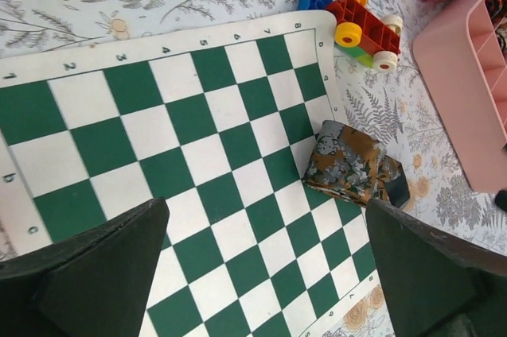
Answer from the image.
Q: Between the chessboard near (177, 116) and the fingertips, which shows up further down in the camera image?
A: The fingertips are further down in the camera image.
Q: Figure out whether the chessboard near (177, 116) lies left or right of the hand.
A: That's left.
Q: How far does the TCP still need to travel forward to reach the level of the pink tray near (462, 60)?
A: Roughly 306 mm ahead of the tips.
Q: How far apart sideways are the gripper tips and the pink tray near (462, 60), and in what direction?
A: 255 mm right.
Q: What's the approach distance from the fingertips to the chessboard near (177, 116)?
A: Approximately 133 mm.
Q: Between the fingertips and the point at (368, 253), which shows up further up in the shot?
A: In the shot, the fingertips appear further up.
